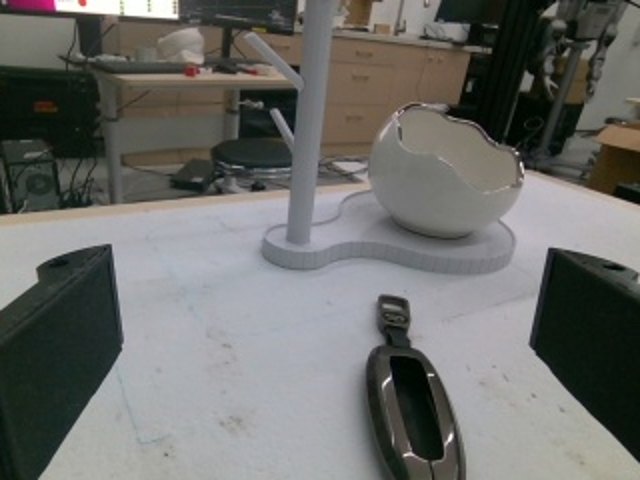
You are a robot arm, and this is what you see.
Find which of the spot at pixel (141, 101) and the spot at pixel (109, 123) lies farther from the camera. spot at pixel (141, 101)
Which is farther from the spot the photo was taken from, the spot at pixel (365, 347) or the key fob? spot at pixel (365, 347)
Work out how far the spot at pixel (453, 329) is from the camera's viewpoint. Give it in centimeters. No need to be exact. 30
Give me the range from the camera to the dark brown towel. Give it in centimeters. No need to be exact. no dark brown towel visible
